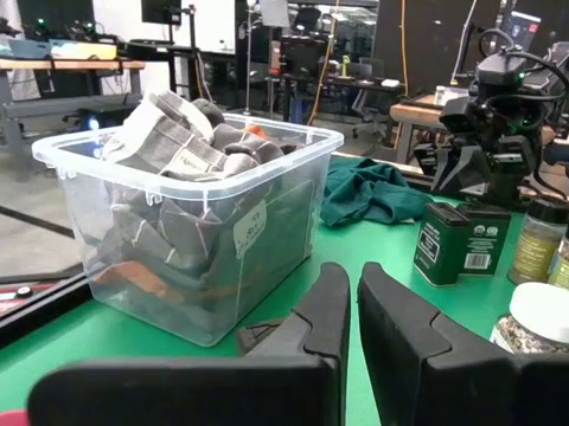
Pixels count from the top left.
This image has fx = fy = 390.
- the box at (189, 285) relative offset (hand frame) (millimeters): left by 110, down by 98, forward by 167
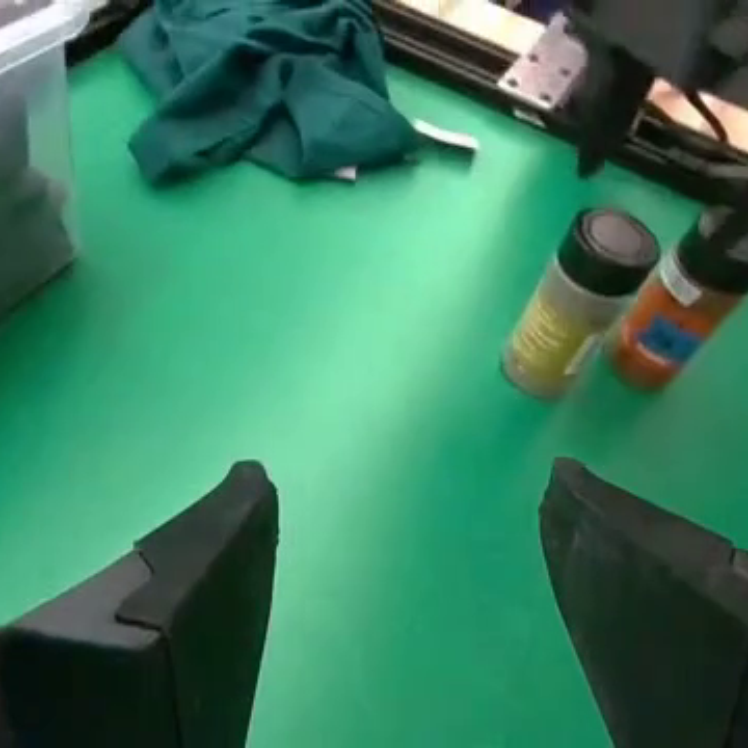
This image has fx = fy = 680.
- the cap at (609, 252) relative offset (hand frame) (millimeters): right by 112, up by 5, forward by 217
